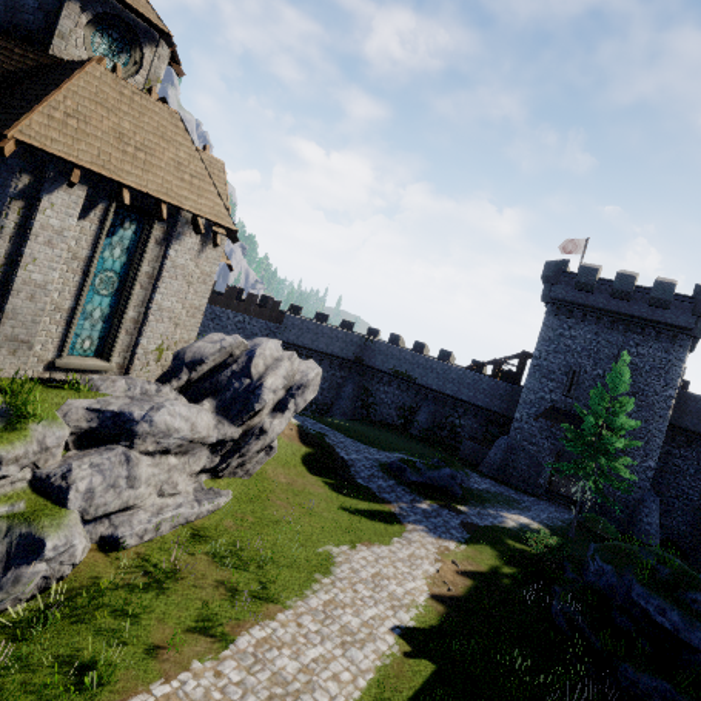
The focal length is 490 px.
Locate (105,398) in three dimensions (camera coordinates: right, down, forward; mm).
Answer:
(-6936, 1306, 15210)

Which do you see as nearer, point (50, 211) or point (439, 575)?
point (50, 211)

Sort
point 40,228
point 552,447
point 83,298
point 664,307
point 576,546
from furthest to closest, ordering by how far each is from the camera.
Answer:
point 552,447
point 664,307
point 576,546
point 83,298
point 40,228

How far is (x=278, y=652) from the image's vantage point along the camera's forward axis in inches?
504

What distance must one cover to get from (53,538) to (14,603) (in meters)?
1.35

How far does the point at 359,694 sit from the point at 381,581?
16.8ft

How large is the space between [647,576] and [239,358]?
54.7 ft

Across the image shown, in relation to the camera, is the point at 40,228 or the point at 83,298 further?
the point at 83,298

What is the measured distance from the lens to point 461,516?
25.5 metres

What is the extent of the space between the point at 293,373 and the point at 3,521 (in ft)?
32.4

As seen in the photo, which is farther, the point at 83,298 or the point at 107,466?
the point at 83,298

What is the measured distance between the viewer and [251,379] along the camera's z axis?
1878cm

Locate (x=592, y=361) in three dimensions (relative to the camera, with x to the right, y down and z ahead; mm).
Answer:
(17573, 771, 34125)

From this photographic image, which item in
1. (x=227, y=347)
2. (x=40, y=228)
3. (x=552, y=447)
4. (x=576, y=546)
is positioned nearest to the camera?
(x=40, y=228)

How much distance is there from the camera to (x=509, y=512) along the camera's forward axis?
2884cm

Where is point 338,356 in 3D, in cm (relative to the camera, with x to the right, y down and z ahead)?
(-99, 48, 4826)

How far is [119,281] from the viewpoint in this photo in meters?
15.9

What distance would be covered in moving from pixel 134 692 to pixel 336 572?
747 centimetres

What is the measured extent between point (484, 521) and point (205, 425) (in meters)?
16.1

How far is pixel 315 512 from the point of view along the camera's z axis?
68.9ft

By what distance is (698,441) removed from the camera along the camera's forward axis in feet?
107

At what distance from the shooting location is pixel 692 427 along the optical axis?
106 ft

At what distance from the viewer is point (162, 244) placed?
16447 mm
